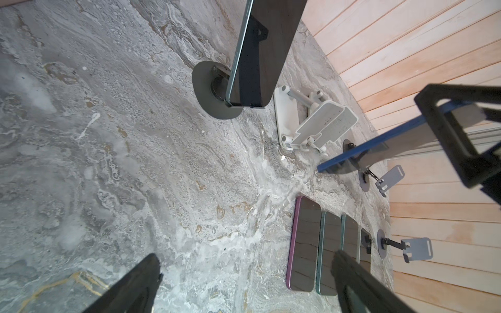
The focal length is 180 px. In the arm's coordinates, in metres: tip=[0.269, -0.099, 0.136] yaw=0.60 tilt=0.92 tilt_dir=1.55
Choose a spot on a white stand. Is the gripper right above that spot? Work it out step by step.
White stand: pixel (331, 119)
Where the gripper would land: (172, 236)
Error right in the image ≈ 0.223 m
Error up in the image ≈ 0.163 m
Image right, in the arm's axes = (cos(yaw), sin(yaw)) = (cos(0.60), sin(0.60)) = (0.825, 0.565)
Image up, in the arm's axes = (-sin(yaw), cos(yaw)) = (-0.565, 0.825)
Move = error right × image right + error up × image up = 0.223 × (0.825, 0.565) + 0.163 × (-0.565, 0.825) = (0.092, 0.260) m
Target = tip + move = (0.269, -0.099) + (0.092, 0.260) = (0.361, 0.161) m
Length of the move = √(0.092² + 0.260²) = 0.276 m
Lined up (within 0.02 m)? 0.276 ≥ 0.02, so no
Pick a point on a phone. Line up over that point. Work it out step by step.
Phone: pixel (301, 264)
Where the gripper would land: (172, 236)
Error right in the image ≈ 0.219 m
Error up in the image ≈ -0.064 m
Image right, in the arm's axes = (cos(yaw), sin(yaw)) = (cos(0.60), sin(0.60)) = (0.825, 0.565)
Image up, in the arm's axes = (-sin(yaw), cos(yaw)) = (-0.565, 0.825)
Move = error right × image right + error up × image up = 0.219 × (0.825, 0.565) + (-0.064) × (-0.565, 0.825) = (0.217, 0.071) m
Target = tip + move = (0.269, -0.099) + (0.217, 0.071) = (0.486, -0.028) m
Length of the move = √(0.217² + 0.071²) = 0.228 m
Lined up before moving (within 0.02 m)? 0.228 ≥ 0.02, so no
